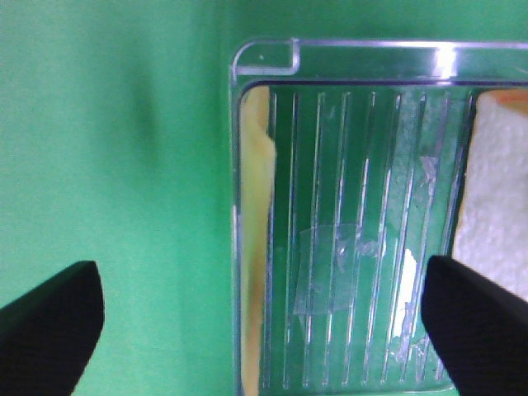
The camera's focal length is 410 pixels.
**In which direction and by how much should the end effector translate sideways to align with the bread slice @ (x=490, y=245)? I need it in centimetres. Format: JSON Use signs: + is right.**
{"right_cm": 9.6}

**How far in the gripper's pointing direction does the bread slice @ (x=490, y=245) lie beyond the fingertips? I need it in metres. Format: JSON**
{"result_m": 0.048}

